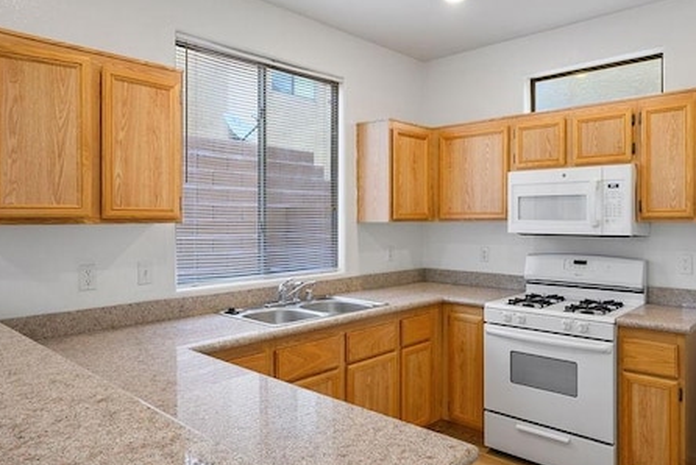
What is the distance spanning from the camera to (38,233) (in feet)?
7.86

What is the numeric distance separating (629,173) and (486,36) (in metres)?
1.59

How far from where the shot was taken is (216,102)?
10.3 ft

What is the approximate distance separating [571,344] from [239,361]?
177 cm

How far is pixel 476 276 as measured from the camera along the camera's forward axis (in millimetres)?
4007

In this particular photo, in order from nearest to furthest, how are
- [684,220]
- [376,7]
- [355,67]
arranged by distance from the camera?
[684,220]
[376,7]
[355,67]

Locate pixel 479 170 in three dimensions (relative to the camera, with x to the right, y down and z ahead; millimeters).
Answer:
(989, -461, 3649)

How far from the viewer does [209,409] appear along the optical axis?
4.86 feet

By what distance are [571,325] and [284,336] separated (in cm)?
157

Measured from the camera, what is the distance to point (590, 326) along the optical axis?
2661 millimetres

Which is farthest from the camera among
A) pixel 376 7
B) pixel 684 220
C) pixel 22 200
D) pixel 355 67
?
pixel 355 67

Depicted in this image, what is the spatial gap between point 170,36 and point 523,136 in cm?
229

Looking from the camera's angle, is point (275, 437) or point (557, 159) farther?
point (557, 159)

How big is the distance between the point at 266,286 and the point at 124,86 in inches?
58.4

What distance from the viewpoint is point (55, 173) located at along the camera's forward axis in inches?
83.6

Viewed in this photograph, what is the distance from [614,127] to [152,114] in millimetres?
2589

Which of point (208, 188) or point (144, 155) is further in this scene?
point (208, 188)

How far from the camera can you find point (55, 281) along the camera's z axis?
2.44 meters

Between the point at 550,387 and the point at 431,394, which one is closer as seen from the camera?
the point at 550,387

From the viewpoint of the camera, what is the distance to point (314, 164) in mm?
3709

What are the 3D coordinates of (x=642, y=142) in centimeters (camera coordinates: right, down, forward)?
(174, -53, 281)

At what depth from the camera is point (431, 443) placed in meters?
1.18

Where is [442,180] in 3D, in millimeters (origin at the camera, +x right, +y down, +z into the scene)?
(753, -415, 3892)
